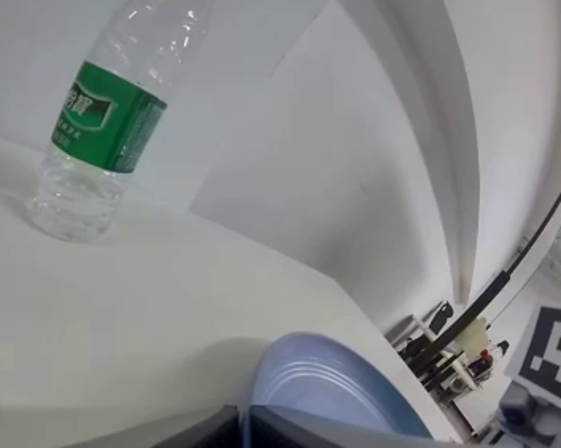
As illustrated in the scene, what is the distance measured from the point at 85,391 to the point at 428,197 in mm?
1402

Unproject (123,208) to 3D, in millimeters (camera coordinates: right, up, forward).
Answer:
(-168, 25, 230)

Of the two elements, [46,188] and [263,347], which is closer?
[46,188]

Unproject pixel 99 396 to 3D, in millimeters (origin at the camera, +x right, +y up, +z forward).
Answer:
(-79, -74, 68)

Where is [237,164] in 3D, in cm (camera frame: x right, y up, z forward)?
(-10.0, 14.7, 58.8)

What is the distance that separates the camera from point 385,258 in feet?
4.17

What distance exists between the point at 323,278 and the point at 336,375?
41.2cm

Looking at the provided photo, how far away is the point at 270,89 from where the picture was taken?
0.54 meters

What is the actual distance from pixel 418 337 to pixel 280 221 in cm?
273.1

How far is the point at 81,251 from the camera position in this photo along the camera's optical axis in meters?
0.14

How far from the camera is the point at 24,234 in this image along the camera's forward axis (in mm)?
108

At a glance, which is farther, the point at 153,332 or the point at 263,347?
the point at 263,347

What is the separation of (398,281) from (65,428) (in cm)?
176.8

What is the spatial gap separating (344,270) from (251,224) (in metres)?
0.60

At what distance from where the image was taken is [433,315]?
2.74 meters

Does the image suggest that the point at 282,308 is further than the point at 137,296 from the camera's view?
Yes

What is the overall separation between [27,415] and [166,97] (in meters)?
0.19

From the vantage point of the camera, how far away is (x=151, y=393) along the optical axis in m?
0.09

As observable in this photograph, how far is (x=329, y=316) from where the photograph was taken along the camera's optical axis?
390mm

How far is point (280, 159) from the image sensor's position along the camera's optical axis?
65.0 centimetres

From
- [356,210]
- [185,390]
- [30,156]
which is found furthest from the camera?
[356,210]

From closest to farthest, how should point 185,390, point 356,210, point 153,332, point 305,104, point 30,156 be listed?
point 185,390
point 153,332
point 30,156
point 305,104
point 356,210

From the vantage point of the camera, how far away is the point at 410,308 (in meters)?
2.18
